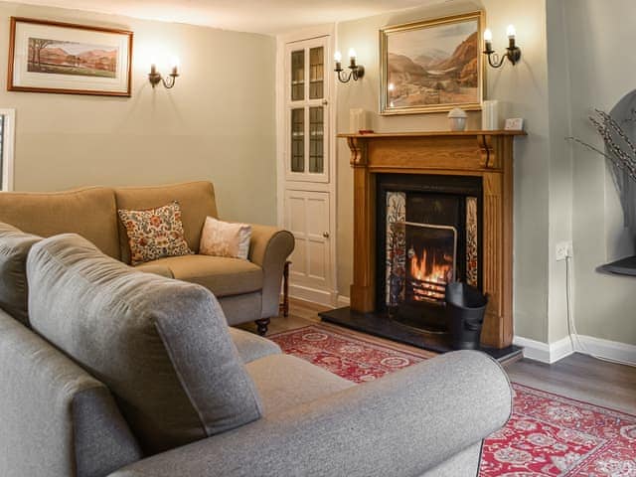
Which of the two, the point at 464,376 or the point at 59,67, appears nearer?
the point at 464,376

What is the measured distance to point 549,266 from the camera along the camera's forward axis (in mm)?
3764

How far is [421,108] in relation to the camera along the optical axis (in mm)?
4383

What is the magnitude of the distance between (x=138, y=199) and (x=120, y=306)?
3.46 m

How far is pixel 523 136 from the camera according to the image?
3.80m

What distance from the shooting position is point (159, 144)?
16.2 feet

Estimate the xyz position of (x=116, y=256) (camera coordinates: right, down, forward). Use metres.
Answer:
(-1.41, 0.13, 4.32)

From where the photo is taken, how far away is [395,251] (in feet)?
15.3

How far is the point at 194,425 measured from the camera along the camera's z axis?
1.19m

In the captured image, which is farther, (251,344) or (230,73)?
(230,73)

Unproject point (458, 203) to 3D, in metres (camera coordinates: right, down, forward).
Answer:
(0.96, -0.24, 4.20)

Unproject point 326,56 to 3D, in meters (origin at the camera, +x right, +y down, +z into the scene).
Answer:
(0.07, -1.50, 5.09)

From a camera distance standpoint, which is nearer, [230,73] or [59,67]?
[59,67]

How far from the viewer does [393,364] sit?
3.75 meters

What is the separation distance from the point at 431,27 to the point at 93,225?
2.69 m

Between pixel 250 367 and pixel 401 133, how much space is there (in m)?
2.48

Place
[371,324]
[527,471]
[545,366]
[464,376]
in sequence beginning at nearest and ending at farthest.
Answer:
[464,376] < [527,471] < [545,366] < [371,324]

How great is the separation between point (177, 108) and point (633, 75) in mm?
3306

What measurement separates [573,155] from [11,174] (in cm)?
375

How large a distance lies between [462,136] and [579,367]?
5.19 ft

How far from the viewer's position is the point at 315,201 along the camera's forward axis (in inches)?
209

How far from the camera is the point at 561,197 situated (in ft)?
12.6

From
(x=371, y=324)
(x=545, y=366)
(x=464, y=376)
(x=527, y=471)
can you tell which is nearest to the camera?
(x=464, y=376)
